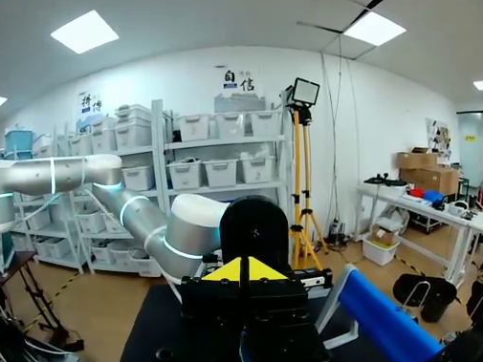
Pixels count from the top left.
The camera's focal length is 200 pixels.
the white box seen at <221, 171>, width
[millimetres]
244 mm.
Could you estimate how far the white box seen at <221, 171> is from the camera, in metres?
1.690 m.
